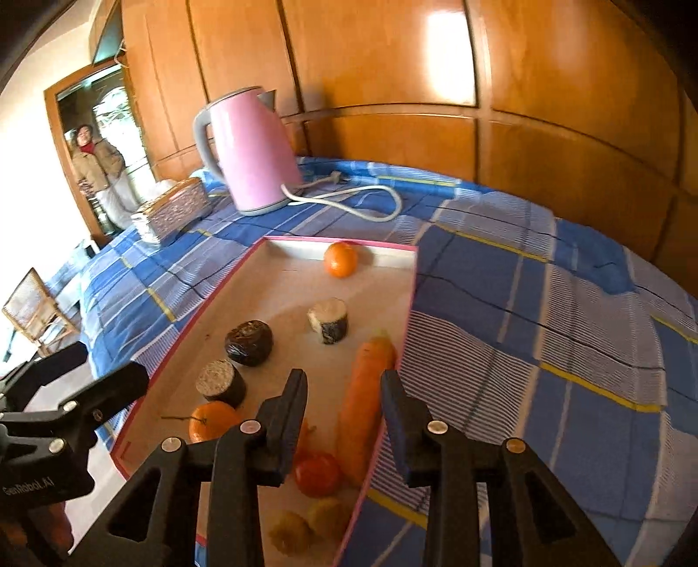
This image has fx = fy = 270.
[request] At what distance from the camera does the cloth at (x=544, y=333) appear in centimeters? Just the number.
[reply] 20.4
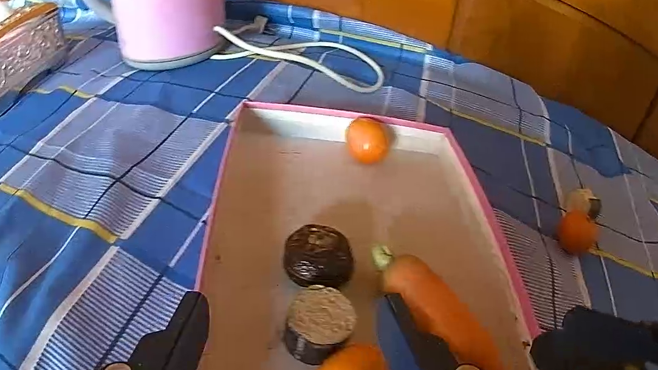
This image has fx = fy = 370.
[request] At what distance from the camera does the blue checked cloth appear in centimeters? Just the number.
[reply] 22.1
